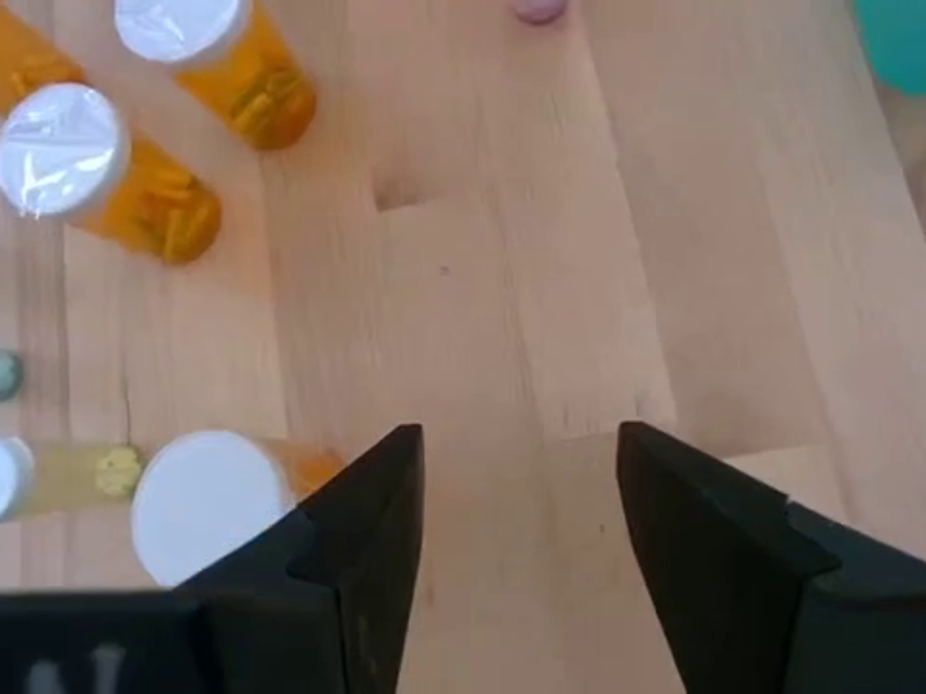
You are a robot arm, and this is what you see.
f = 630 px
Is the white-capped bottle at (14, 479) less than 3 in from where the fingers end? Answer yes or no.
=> No
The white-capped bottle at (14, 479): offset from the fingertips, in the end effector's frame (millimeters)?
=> Move 144 mm left, 44 mm down and 60 mm forward.
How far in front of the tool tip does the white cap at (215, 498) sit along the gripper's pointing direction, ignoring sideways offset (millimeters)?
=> Approximately 46 mm.
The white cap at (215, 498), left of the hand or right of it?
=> Easy: left.
